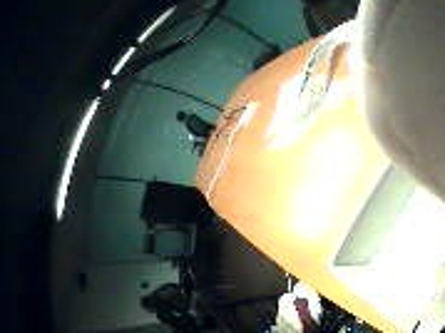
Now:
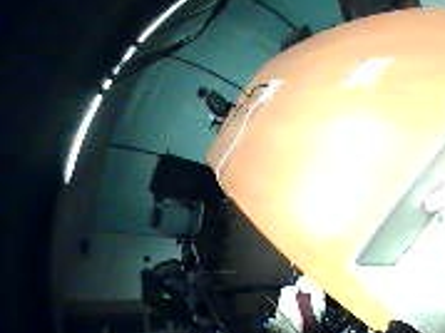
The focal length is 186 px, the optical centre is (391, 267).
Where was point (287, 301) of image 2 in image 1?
[286, 307]
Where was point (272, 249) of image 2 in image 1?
[265, 261]
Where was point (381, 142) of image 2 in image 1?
[349, 160]
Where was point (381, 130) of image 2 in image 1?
[348, 149]
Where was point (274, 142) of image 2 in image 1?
[258, 164]
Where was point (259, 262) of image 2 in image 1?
[255, 275]
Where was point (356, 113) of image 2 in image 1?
[326, 133]
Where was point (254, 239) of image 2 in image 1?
[248, 254]
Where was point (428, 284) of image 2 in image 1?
[397, 274]
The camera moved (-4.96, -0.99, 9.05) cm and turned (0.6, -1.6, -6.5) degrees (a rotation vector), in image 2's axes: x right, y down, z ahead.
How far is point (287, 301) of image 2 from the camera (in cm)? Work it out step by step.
In image 1: (286, 307)
Lens distortion: too large to triangulate
Estimated depth ≈ 106.9 cm
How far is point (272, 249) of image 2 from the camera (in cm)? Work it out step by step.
In image 1: (265, 261)
Lens distortion: too large to triangulate
Estimated depth ≈ 175.2 cm
